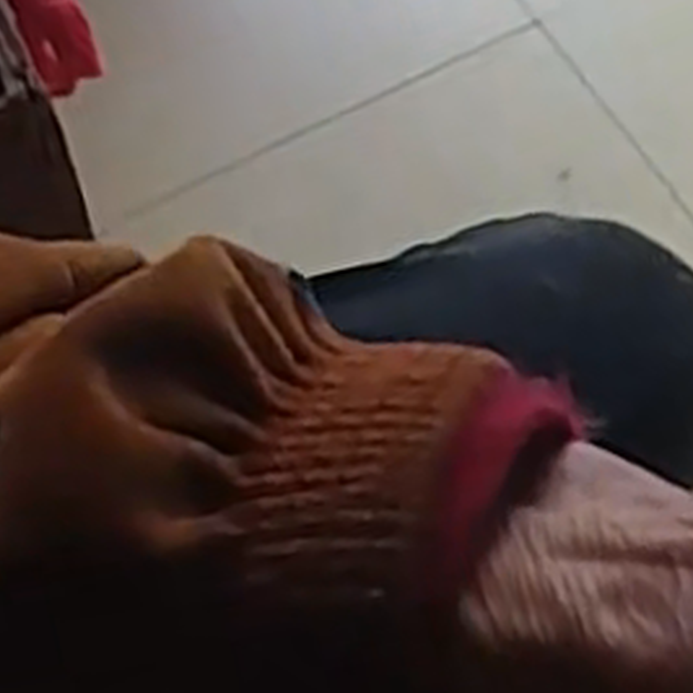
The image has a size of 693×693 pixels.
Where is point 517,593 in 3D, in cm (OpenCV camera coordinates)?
(2.3, 3.3, 20.5)

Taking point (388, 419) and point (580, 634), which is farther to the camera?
point (388, 419)

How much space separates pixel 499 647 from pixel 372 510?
0.082ft

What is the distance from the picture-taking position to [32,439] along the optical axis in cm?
20.5

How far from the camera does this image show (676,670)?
0.19m

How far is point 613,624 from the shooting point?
0.20 meters

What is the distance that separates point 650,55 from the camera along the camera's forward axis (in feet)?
3.32

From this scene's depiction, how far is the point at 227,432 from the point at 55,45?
36.7cm

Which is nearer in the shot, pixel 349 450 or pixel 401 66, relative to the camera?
pixel 349 450

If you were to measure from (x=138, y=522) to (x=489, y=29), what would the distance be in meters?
0.78

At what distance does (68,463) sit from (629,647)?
0.08 meters

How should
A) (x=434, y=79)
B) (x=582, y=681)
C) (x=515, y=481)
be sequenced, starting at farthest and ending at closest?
(x=434, y=79), (x=515, y=481), (x=582, y=681)

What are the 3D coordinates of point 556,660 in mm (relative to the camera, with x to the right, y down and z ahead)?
(27, 41, 199)

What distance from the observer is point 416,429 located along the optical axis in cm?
21.5

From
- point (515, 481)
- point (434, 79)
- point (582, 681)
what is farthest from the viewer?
point (434, 79)

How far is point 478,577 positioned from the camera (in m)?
0.21

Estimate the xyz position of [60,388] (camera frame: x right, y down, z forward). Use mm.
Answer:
(-38, 6, 209)

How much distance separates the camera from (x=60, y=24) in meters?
0.55

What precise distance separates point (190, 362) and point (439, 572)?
4.7 cm

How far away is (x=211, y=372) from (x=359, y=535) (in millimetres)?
34

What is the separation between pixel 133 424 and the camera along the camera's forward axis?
0.21 meters

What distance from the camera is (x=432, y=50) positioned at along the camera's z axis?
3.110 ft
